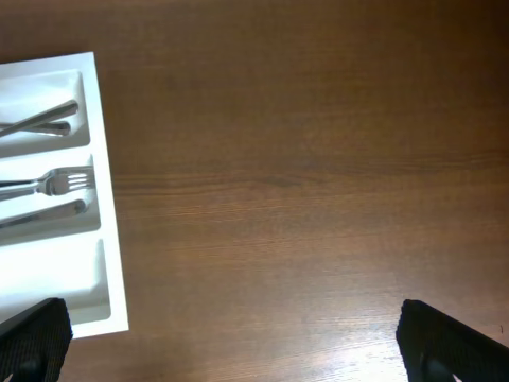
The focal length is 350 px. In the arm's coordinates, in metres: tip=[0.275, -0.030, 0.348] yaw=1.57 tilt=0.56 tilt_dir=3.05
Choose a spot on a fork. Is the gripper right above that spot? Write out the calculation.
Fork: pixel (67, 179)
Going straight down, the gripper lands at: (214, 251)
Error right in the picture ≈ -0.192 m
Error up in the picture ≈ 0.089 m
Picture right, in the arm's axes = (cos(yaw), sin(yaw)) = (cos(1.57), sin(1.57)) = (0.001, 1.000)
Picture up, in the arm's axes = (-sin(yaw), cos(yaw)) = (-1.000, 0.001)
Move = error right · picture right + error up · picture up = -0.192 · (0.001, 1.000) + 0.089 · (-1.000, 0.001) = (-0.089, -0.192) m
Target = tip + move = (0.275, -0.030) + (-0.089, -0.192) = (0.186, -0.222) m
Distance to move = √((-0.089)² + (-0.192)²) = 0.212 m
Lined up (within 0.02 m)? 0.212 ≥ 0.02, so no
